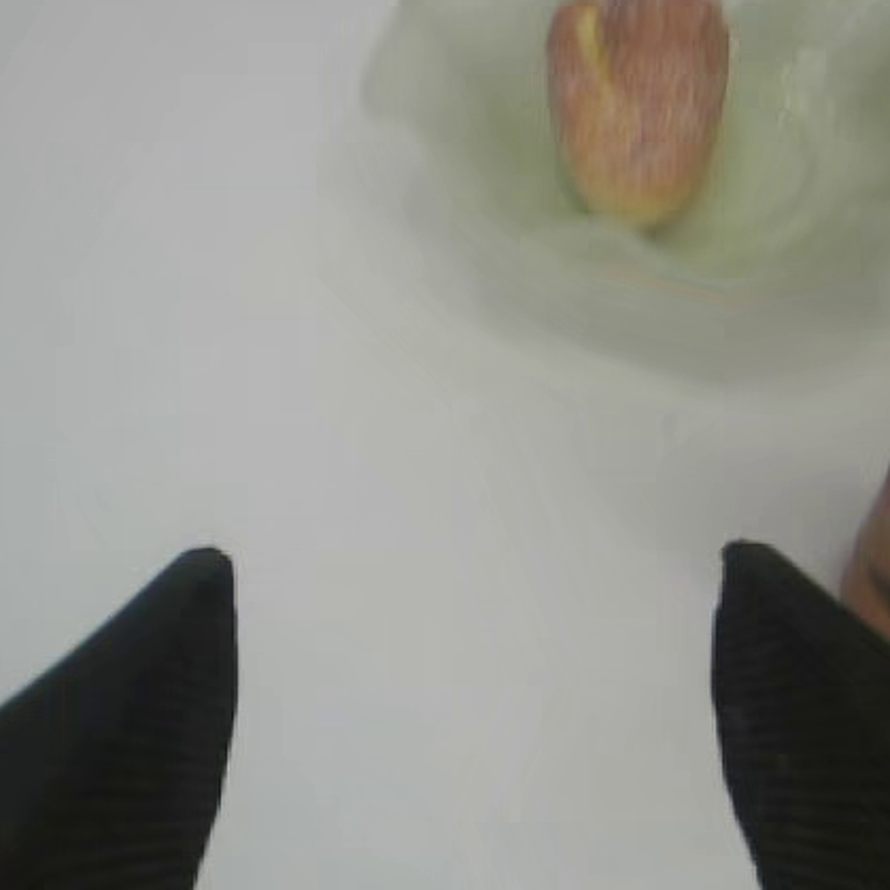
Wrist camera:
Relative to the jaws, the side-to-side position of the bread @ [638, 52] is 5.7 centimeters to the right.
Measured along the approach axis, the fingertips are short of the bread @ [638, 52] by 25.8 centimeters.
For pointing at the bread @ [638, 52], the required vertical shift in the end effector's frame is up.
